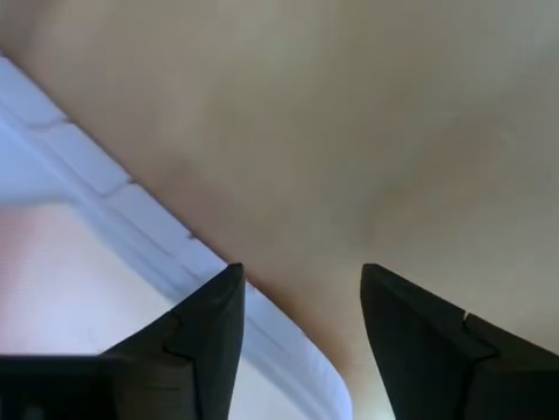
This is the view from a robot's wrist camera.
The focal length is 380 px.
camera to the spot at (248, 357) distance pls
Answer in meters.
Close to 0.13 meters.
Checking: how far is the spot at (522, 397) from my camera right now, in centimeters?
Its depth is about 4 centimeters.
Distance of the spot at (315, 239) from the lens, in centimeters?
I'd say 12 centimeters.
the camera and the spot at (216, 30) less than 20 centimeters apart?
Yes
